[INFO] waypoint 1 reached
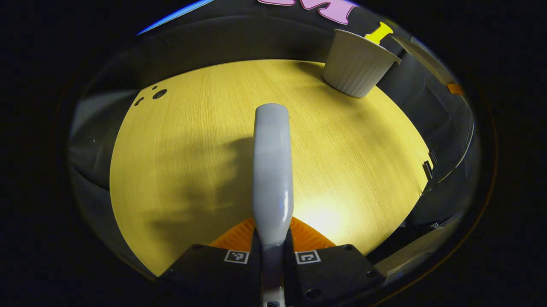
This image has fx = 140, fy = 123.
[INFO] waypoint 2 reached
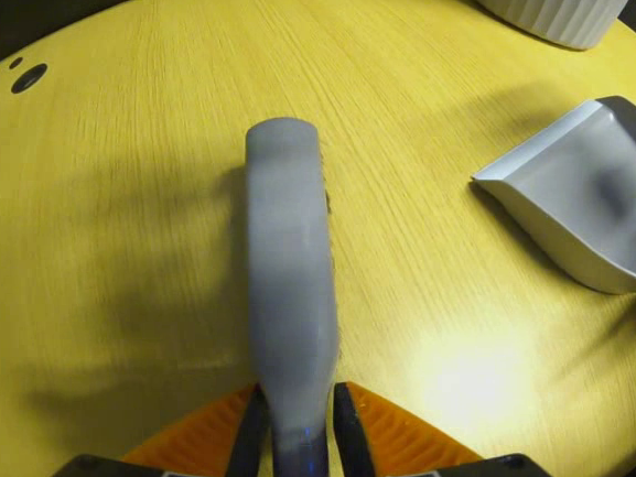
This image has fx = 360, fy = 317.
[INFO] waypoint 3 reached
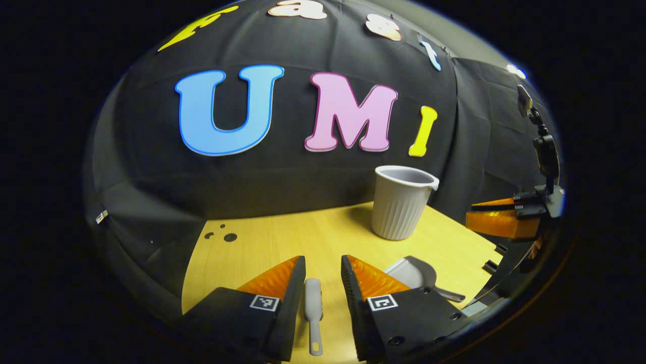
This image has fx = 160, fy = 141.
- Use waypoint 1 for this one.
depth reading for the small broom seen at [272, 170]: 0.105m
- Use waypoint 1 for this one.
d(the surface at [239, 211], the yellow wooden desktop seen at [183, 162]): 0.112m
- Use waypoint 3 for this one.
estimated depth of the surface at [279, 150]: 0.436m
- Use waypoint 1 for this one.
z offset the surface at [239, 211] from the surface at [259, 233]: 0.063m
